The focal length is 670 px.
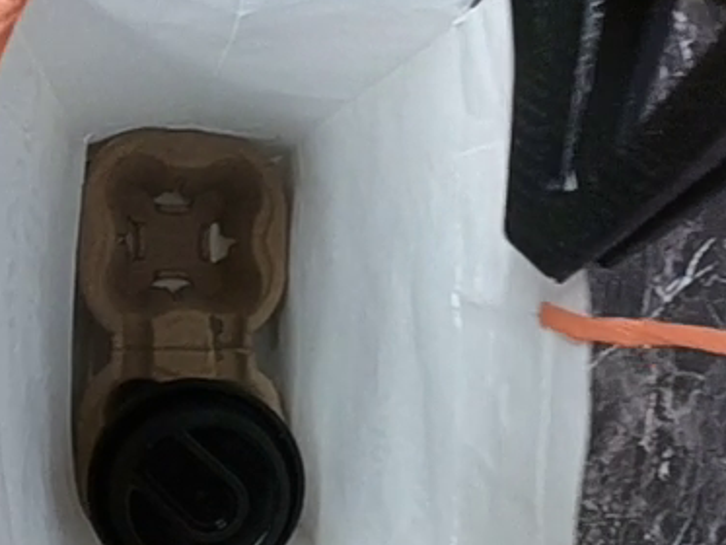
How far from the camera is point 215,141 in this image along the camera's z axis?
0.325 m

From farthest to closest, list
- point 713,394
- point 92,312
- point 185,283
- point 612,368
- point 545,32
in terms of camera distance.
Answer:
point 713,394
point 612,368
point 185,283
point 92,312
point 545,32

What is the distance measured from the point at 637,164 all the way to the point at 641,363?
1.386 feet

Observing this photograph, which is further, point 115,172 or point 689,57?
point 689,57

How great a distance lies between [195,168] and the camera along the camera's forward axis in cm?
32.8

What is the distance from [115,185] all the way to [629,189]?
271 mm

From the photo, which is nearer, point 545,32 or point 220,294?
point 545,32

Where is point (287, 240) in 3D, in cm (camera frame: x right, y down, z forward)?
(-3.9, -1.7, 34.3)

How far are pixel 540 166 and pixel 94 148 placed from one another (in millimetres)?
256

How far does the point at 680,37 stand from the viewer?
0.495 meters

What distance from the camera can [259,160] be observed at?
0.336 m

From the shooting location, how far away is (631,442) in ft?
1.554

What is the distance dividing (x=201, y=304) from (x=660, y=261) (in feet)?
1.138

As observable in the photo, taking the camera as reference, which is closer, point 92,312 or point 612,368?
point 92,312

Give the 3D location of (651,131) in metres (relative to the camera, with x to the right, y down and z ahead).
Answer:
(0.043, -0.021, 0.092)

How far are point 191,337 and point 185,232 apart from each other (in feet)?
0.178

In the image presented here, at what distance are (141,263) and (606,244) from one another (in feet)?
0.874

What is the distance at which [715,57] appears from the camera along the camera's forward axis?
0.079m

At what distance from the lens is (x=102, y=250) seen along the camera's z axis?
308 mm

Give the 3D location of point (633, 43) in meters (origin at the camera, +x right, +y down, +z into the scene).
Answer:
(0.047, -0.040, 0.106)

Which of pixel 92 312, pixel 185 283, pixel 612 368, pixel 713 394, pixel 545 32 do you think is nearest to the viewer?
pixel 545 32

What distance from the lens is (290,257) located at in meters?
0.341

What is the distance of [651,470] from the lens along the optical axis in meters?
0.482
